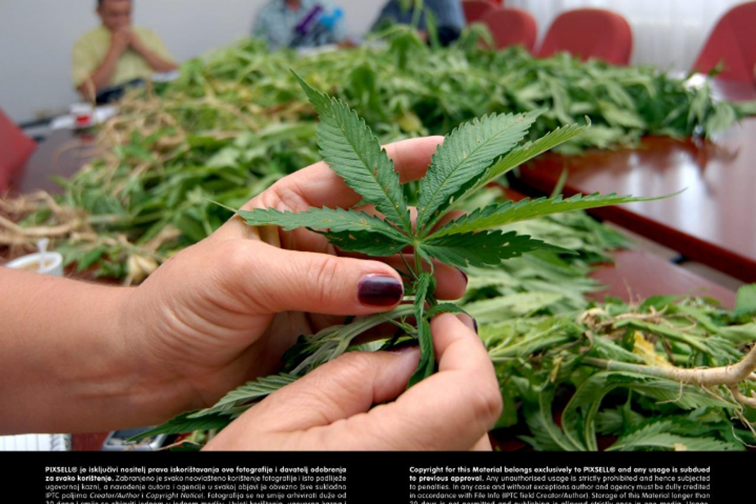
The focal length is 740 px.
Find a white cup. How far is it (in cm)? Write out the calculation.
Pixel: (38, 259)
Edge pixels: (6, 264), (62, 264)
Size in the image = 62 − 6 = 56 px
Real size ≈ 7.0 cm
Depth = focal length × real size ÷ size in the image = 740 × 7.0 ÷ 56 = 92.5 cm
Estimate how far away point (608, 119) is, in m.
1.237
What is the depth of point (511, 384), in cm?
64.9
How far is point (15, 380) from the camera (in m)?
0.603
